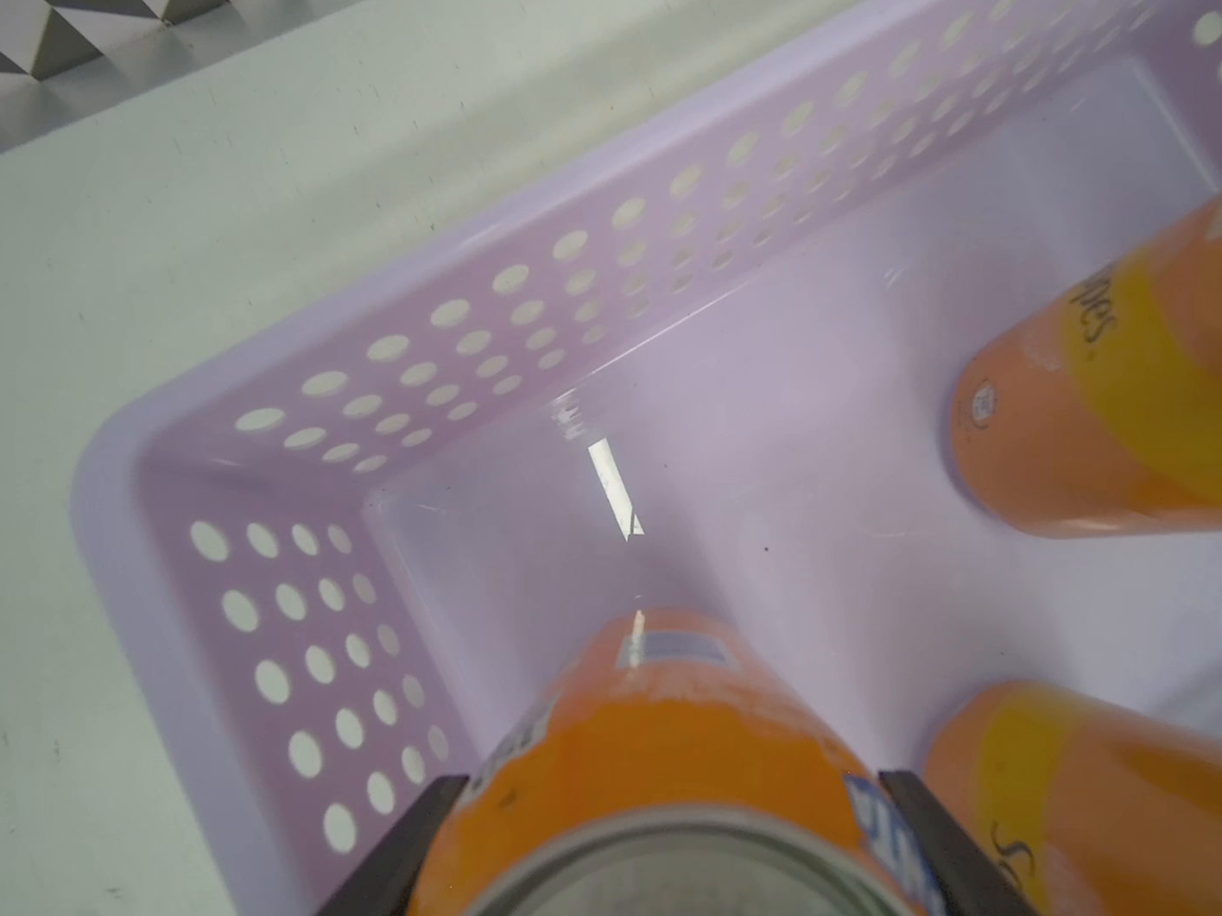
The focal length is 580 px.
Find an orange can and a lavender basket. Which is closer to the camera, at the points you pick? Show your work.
Orange can: at (1158, 835), depth ~ 10.7 cm
Lavender basket: at (617, 407), depth ~ 19.4 cm
Comparison: 10.7 < 19.4
Closer: orange can
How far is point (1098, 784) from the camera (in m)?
0.125
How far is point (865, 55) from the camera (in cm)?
12.7
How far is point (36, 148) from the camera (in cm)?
20.3
